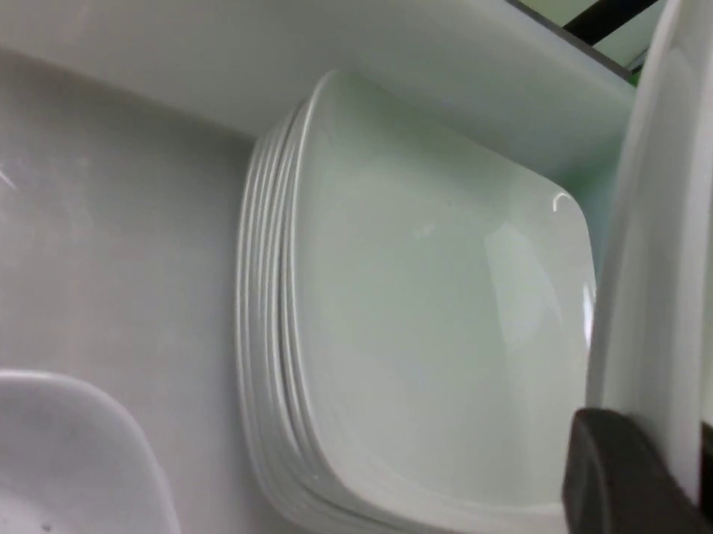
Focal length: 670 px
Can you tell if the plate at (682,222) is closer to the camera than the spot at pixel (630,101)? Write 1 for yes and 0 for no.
1
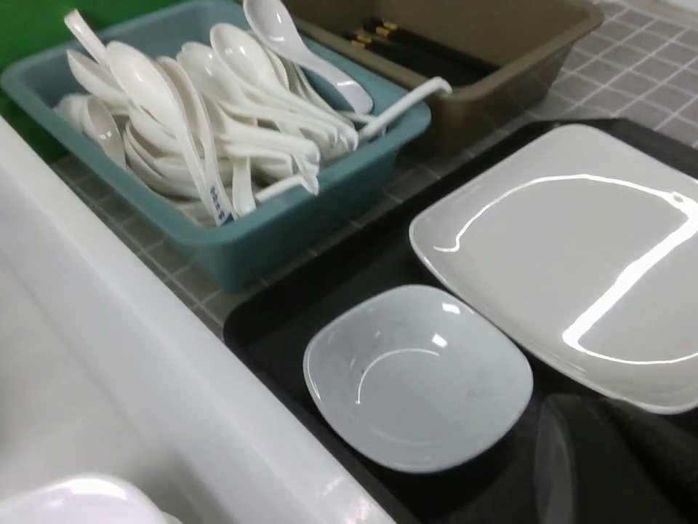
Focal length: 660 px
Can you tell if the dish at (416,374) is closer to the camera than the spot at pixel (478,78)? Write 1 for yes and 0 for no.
1
